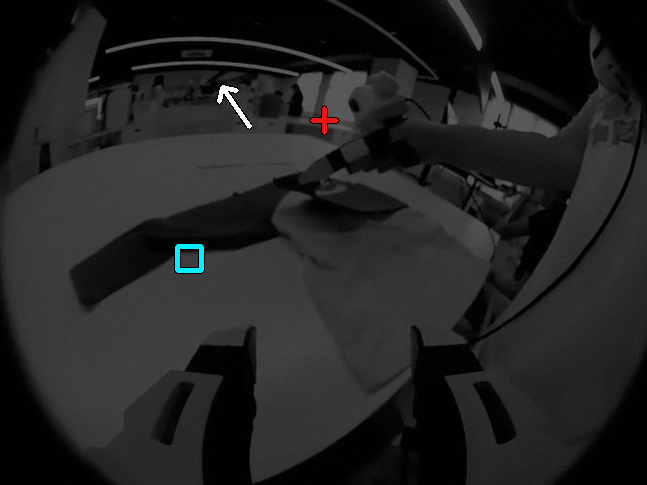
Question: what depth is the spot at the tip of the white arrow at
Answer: 4272 millimetres

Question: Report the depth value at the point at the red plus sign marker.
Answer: 4089 millimetres

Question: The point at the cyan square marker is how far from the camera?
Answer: 216 millimetres

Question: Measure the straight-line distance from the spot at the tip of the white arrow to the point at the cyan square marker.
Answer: 6547 millimetres

